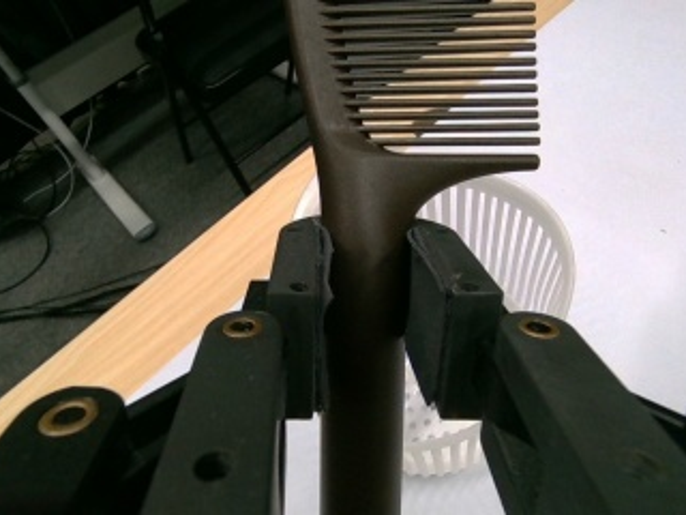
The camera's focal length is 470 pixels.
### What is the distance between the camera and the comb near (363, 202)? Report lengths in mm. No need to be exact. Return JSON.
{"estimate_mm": 99}

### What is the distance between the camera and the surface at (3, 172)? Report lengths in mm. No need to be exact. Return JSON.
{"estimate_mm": 1631}

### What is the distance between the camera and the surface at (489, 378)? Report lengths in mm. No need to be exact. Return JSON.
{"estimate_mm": 78}

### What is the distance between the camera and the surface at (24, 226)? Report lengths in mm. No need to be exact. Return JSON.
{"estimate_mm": 1471}

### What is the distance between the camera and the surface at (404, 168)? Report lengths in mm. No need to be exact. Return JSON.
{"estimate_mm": 98}

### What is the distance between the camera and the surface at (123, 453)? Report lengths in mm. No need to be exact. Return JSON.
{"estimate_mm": 60}

